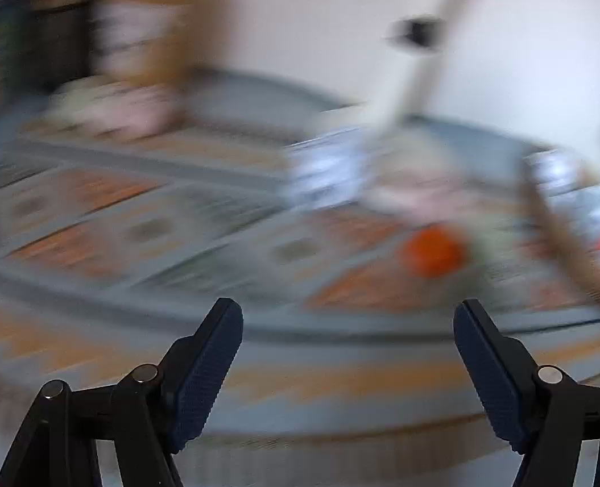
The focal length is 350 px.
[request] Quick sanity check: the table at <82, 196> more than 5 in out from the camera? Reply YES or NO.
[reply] YES.
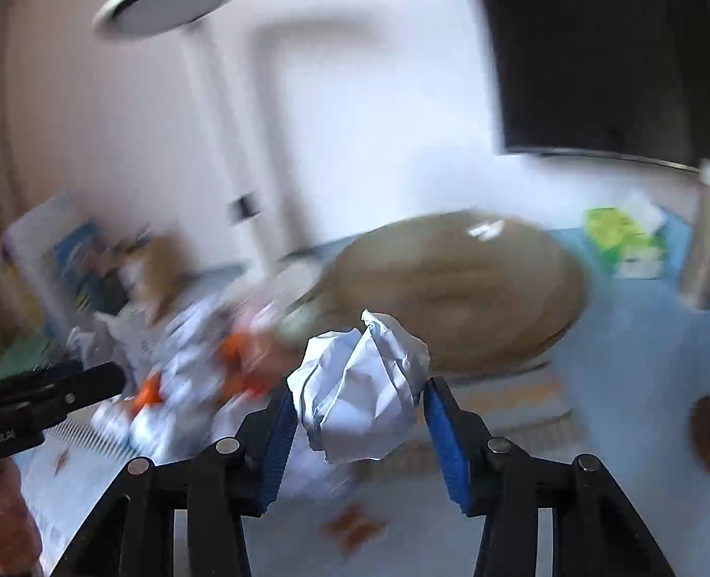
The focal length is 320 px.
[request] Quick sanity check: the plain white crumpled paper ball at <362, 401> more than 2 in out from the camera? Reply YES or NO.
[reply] YES.
